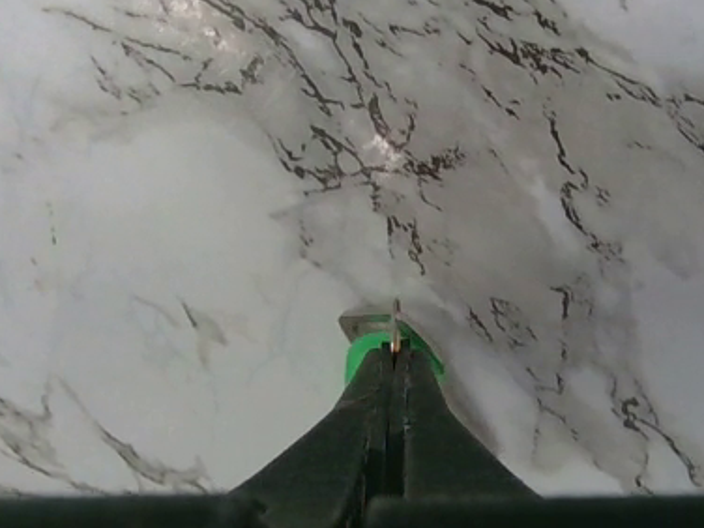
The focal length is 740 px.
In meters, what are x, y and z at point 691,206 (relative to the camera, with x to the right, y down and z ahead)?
(0.068, -0.011, 0.140)

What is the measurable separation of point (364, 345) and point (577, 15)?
85mm

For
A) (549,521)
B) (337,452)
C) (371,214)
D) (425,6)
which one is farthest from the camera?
(371,214)

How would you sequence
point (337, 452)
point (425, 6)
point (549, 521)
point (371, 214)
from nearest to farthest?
point (549, 521), point (337, 452), point (425, 6), point (371, 214)

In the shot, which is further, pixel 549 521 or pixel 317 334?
pixel 317 334

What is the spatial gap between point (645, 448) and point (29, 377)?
0.516 ft

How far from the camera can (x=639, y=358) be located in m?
0.158

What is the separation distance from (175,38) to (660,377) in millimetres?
126

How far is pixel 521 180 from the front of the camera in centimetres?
14.6

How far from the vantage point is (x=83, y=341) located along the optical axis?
0.626 feet

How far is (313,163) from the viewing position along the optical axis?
0.155m

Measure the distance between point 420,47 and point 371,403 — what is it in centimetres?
6.9

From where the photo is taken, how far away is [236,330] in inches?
7.04

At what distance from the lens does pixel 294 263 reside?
167 millimetres

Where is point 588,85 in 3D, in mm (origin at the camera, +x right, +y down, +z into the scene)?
(45, -34, 135)

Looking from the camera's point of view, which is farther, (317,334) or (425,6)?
(317,334)

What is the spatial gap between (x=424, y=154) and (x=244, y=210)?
0.138 feet

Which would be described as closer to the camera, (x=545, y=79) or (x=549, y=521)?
(x=549, y=521)

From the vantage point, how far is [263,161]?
158 mm

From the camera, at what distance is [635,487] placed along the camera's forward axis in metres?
0.173

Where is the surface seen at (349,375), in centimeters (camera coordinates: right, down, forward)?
(0.0, 2.6, 17.5)

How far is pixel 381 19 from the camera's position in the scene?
13.9cm

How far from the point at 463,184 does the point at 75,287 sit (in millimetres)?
98
